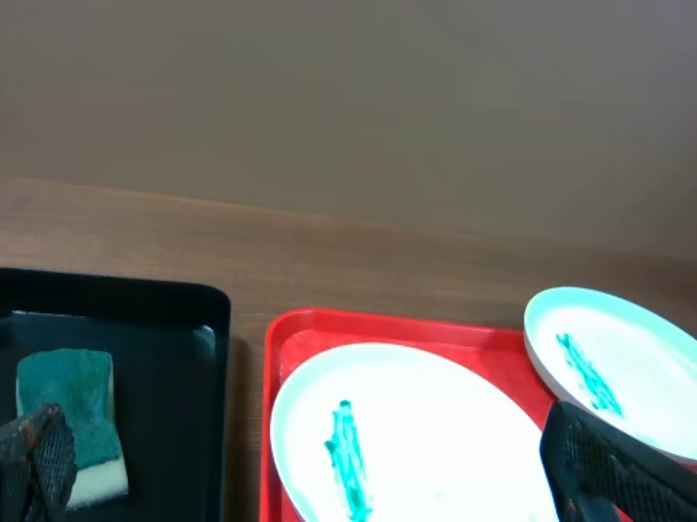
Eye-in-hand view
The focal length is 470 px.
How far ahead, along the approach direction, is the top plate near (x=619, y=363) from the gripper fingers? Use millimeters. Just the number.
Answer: 268
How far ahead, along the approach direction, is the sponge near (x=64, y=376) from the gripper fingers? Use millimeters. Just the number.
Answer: 147
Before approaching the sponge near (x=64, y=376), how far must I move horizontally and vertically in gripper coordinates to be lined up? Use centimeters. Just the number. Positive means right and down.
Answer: -14.3, +10.9
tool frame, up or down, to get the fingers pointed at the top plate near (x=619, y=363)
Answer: down
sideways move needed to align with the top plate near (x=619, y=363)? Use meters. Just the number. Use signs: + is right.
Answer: +0.280
